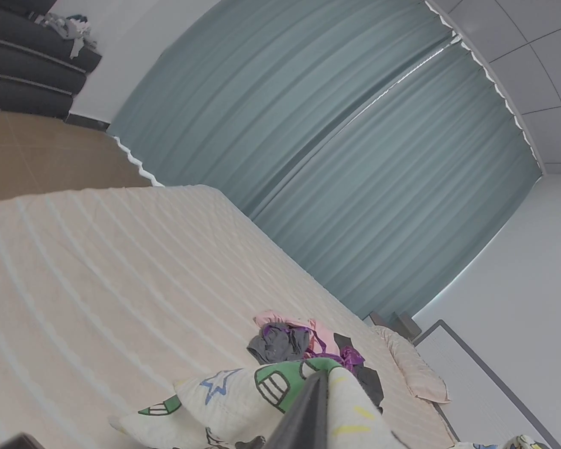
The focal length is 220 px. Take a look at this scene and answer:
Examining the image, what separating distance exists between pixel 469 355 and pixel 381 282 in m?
0.949

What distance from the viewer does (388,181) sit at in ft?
5.345

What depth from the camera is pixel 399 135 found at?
1.563 meters

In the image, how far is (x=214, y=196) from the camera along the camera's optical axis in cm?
131.9

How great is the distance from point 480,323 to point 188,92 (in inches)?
116.03

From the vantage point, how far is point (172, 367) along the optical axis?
324 millimetres

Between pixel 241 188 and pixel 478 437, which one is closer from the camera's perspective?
pixel 478 437

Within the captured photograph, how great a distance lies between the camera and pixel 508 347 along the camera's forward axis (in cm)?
77.8

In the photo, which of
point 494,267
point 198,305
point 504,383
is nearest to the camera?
point 198,305

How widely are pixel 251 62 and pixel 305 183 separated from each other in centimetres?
109.4

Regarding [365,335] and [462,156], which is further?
[462,156]

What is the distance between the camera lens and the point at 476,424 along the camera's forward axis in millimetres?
592

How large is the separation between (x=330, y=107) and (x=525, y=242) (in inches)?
79.28

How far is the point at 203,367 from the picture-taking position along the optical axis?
1.204 ft

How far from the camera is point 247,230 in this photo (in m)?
1.267

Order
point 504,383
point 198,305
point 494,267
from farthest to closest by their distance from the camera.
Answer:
point 494,267, point 504,383, point 198,305

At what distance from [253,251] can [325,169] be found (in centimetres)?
93.7

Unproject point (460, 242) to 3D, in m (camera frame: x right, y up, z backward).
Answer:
(1.643, -0.114, -1.611)

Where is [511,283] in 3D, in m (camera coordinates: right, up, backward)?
(1.744, -0.396, -1.070)

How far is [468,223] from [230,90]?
2.353m

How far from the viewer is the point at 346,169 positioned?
165.1 centimetres

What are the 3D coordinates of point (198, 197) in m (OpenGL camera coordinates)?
(-0.406, 0.136, -1.105)
